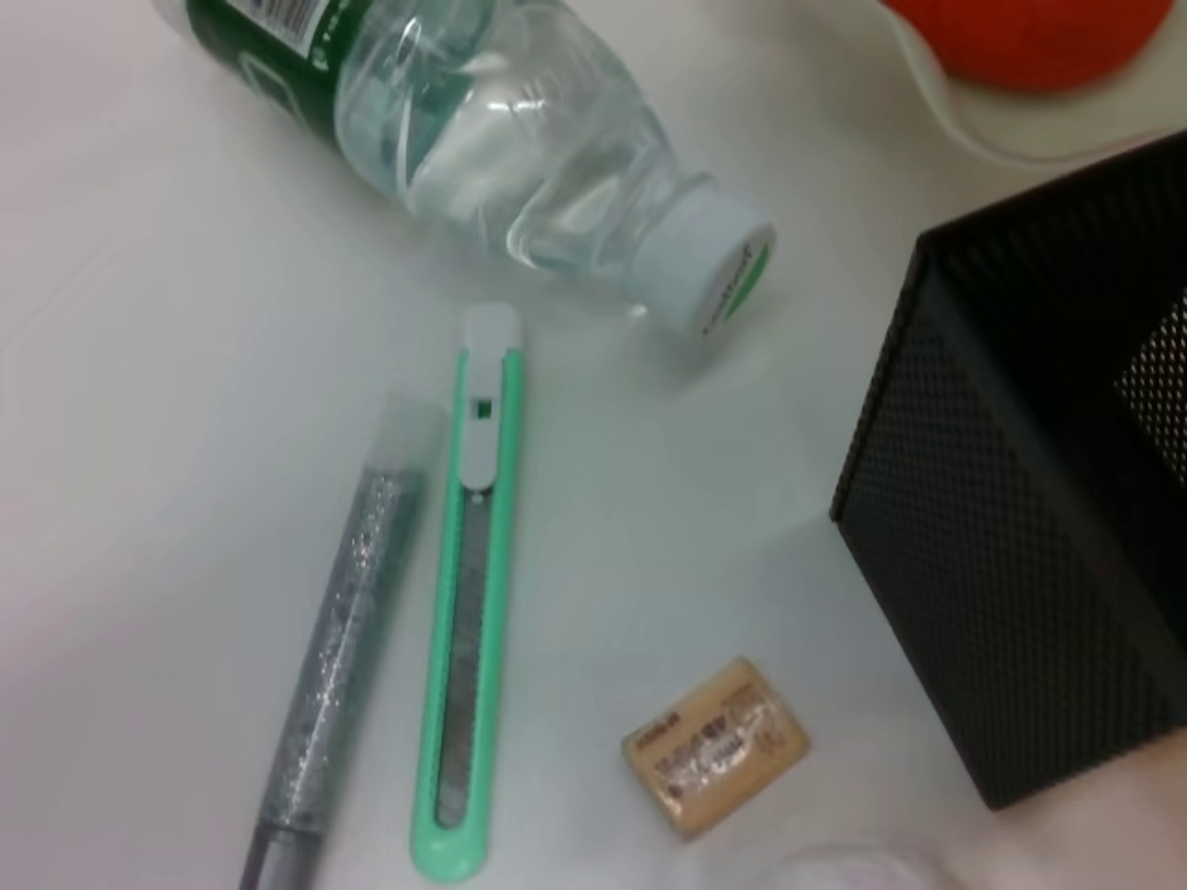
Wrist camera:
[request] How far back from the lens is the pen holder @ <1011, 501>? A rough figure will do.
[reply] 16 centimetres
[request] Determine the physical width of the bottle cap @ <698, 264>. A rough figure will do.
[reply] 3 centimetres
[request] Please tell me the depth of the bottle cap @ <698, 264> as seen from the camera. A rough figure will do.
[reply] 23 centimetres
